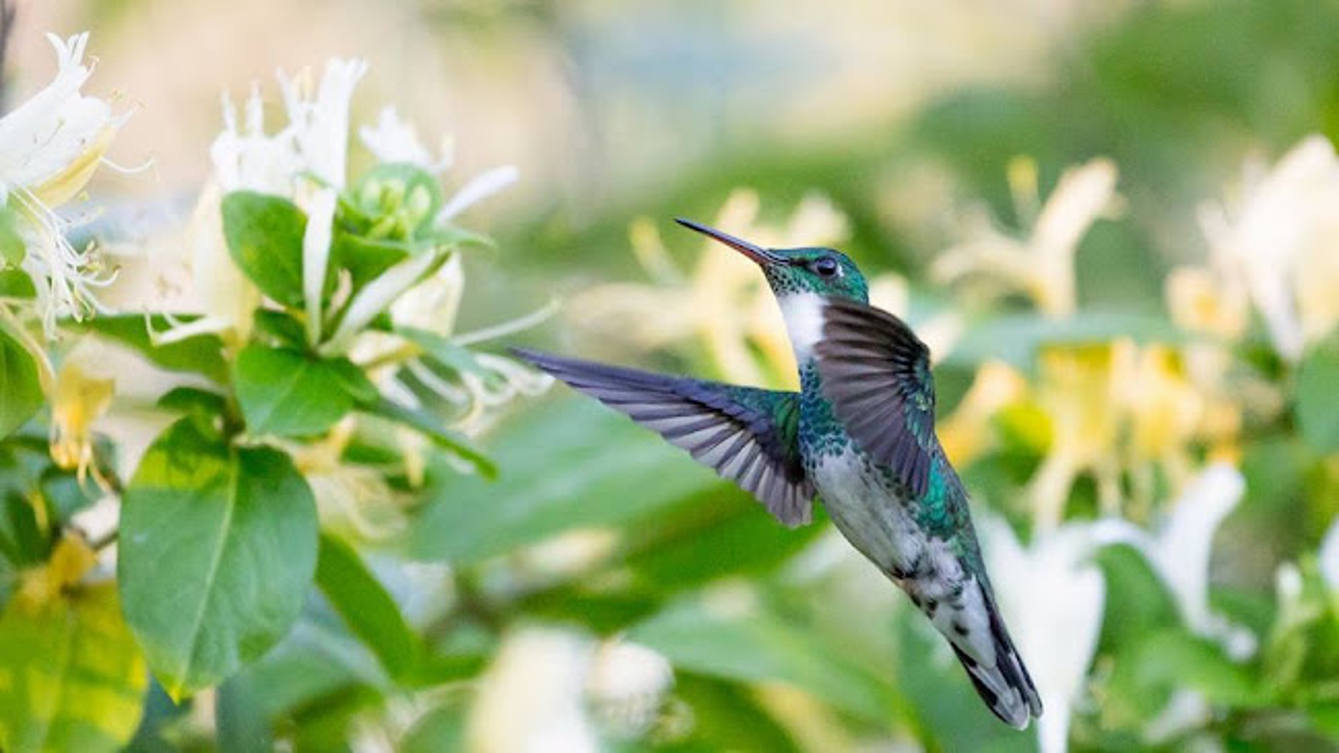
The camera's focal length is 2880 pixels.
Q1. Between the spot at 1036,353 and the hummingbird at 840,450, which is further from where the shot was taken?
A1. the spot at 1036,353

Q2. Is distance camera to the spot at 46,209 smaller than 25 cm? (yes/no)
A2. no

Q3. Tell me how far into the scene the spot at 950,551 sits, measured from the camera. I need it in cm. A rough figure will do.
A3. around 47 cm

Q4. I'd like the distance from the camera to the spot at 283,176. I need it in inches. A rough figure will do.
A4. around 18 in

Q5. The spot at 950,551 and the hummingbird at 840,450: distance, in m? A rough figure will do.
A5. around 0.03 m

